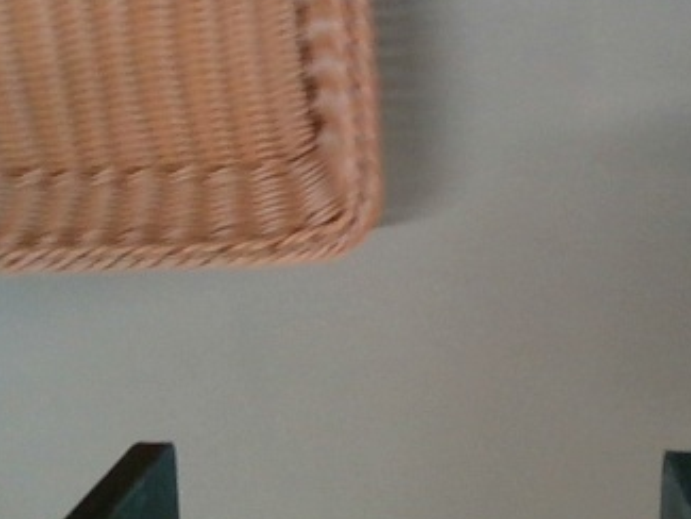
Between the surface at x=689, y=183 and the brown wicker basket @ x=341, y=67, the one that comes first in depth is the brown wicker basket @ x=341, y=67.
Looking through the camera, the surface at x=592, y=413 is about 50.0 cm away.
Looking at the surface at x=98, y=235 and the surface at x=20, y=347, what sits nearer the lens is the surface at x=98, y=235.
Measured from the camera, the surface at x=543, y=473 is 52.0 cm away.
Measured from the camera, the surface at x=604, y=277 is 46.6 cm away.
The estimated distance from the brown wicker basket @ x=341, y=67 to the surface at x=592, y=413 is 26.9 cm.
